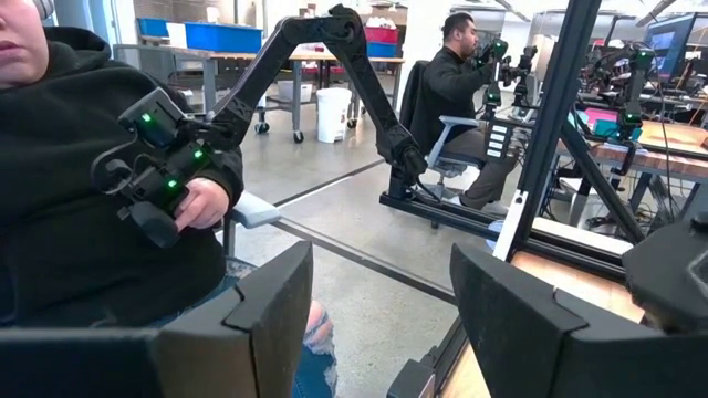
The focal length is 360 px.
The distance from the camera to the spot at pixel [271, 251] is 7.0 ft.
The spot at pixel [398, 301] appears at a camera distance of 5.9 ft.
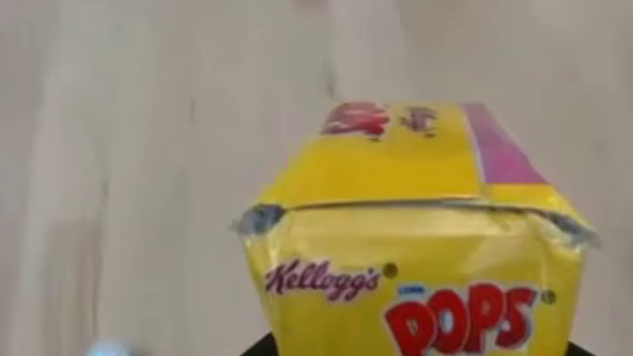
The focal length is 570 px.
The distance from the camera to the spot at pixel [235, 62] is 1.3 ft.
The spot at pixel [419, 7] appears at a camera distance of 1.3 ft.
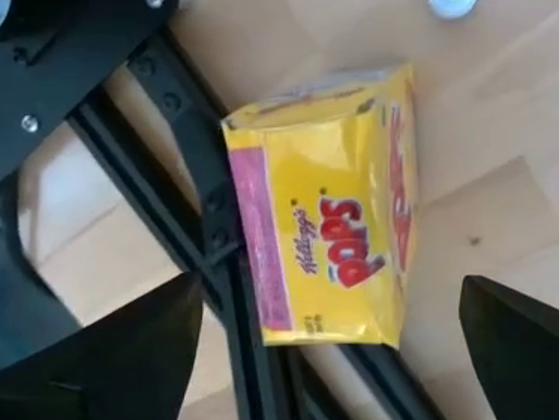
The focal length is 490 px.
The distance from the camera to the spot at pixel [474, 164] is 0.7 ft.
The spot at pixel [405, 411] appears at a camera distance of 0.9 ft.
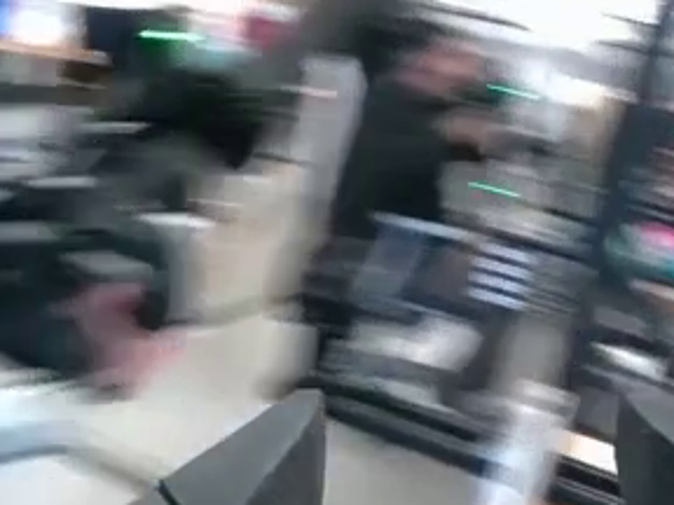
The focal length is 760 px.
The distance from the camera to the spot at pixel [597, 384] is 2.1 ft.
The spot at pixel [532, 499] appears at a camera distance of 2.0 ft.
